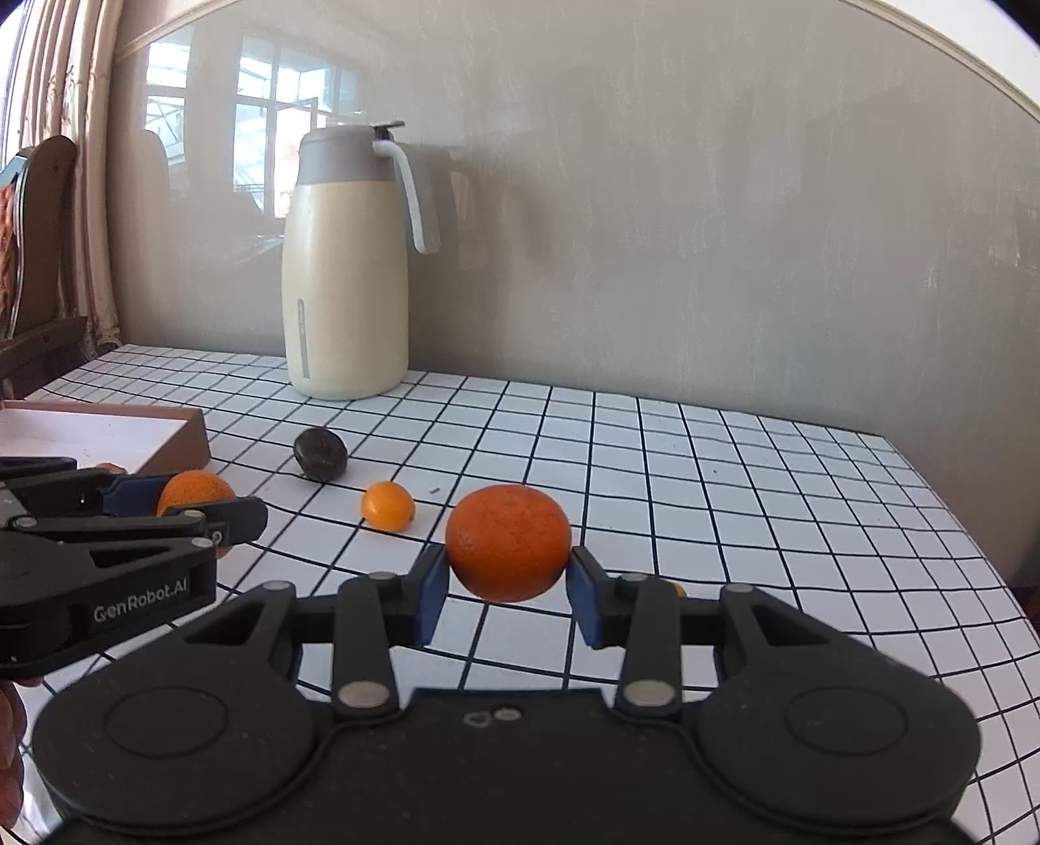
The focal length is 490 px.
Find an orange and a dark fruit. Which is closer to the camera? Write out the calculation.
Orange: pixel (507, 538), depth ≈ 13.4 cm
Dark fruit: pixel (319, 453), depth ≈ 33.3 cm
Depths: 13.4 < 33.3
Answer: orange
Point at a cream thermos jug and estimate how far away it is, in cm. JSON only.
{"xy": [344, 253], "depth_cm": 40.7}
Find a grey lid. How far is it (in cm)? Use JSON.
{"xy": [337, 153], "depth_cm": 36.7}
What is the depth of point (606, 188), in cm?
46.0
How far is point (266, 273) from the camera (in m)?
0.575
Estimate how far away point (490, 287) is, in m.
0.532
